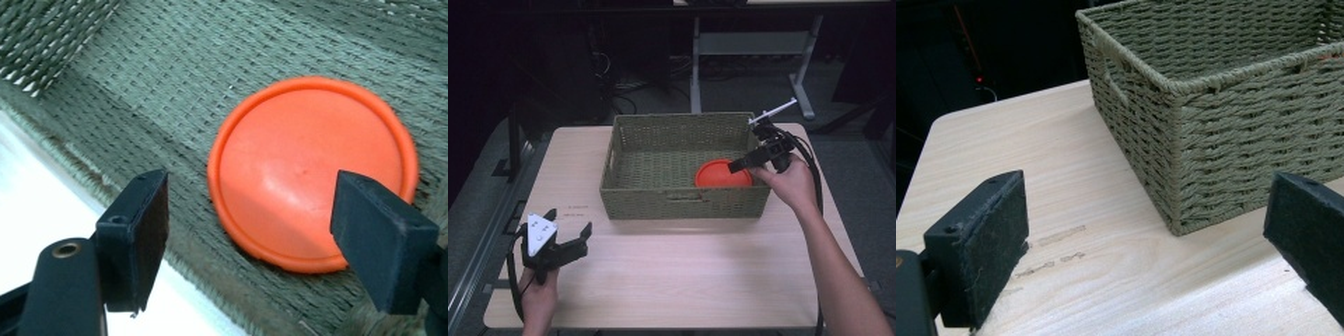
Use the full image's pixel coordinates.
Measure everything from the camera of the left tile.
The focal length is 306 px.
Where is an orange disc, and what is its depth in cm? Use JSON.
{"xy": [312, 168], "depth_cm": 22.9}
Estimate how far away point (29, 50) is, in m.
0.31
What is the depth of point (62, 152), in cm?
16.8
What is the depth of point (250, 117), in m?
0.25
